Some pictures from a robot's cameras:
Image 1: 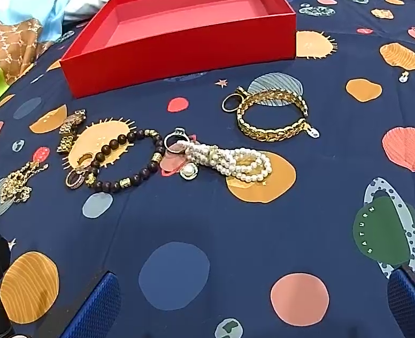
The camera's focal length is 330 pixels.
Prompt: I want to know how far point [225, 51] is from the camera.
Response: 30.6 centimetres

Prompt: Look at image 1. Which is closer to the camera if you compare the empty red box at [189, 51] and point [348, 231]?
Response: point [348, 231]

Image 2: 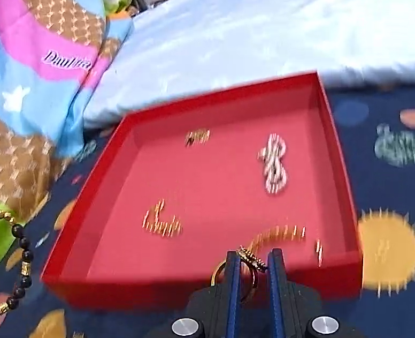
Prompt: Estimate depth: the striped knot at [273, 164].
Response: 29.9 centimetres

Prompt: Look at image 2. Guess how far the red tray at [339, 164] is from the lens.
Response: 23.0 centimetres

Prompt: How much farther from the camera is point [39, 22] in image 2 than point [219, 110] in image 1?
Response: 34.0 centimetres

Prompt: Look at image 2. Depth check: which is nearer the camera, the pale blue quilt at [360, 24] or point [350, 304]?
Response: point [350, 304]

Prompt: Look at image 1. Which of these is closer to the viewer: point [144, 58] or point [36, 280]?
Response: point [36, 280]

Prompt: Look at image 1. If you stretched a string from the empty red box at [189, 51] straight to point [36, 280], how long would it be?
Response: 23.7 centimetres

